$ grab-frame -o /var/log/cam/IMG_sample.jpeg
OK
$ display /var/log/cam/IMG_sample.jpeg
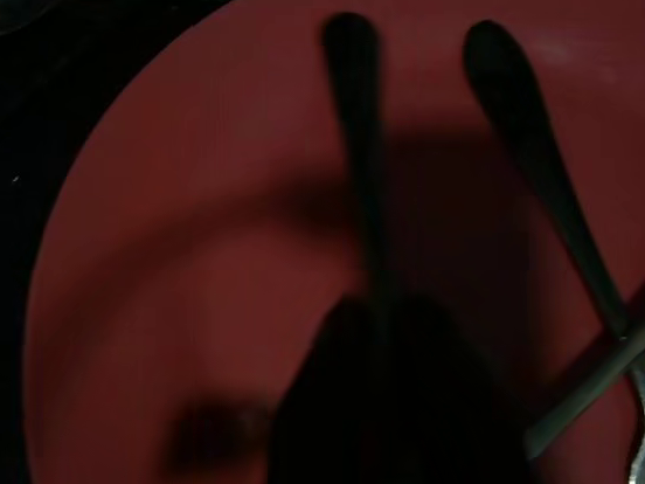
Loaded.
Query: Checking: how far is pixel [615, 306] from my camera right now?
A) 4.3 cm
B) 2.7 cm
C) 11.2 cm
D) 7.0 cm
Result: C) 11.2 cm
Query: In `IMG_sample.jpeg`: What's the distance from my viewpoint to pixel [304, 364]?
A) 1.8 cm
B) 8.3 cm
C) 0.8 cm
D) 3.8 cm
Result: B) 8.3 cm
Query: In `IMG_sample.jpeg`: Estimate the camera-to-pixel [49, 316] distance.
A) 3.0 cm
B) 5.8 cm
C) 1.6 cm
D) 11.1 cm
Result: D) 11.1 cm
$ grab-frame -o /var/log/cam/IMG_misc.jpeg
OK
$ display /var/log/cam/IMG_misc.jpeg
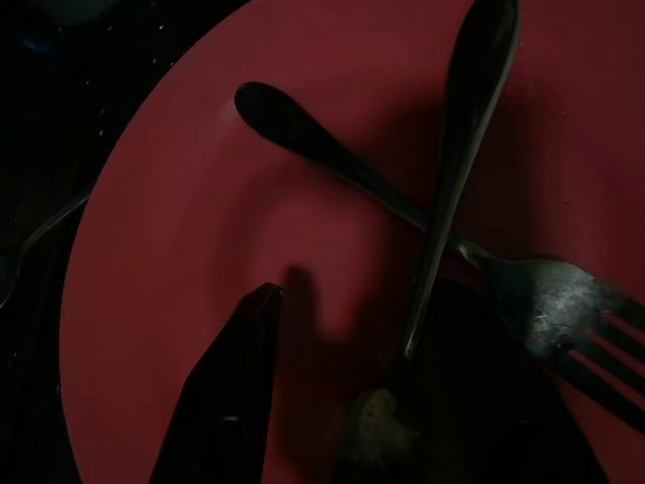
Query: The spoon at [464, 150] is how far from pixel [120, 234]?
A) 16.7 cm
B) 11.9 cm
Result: B) 11.9 cm
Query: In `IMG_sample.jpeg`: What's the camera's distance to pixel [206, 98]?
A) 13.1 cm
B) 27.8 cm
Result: A) 13.1 cm
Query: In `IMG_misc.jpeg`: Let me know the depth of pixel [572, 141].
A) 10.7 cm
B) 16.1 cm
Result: A) 10.7 cm
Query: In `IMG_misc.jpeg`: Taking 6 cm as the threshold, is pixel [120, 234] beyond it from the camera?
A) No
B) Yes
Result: B) Yes
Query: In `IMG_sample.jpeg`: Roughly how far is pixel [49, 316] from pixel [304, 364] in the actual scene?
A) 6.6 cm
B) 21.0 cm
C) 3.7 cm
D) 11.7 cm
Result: A) 6.6 cm
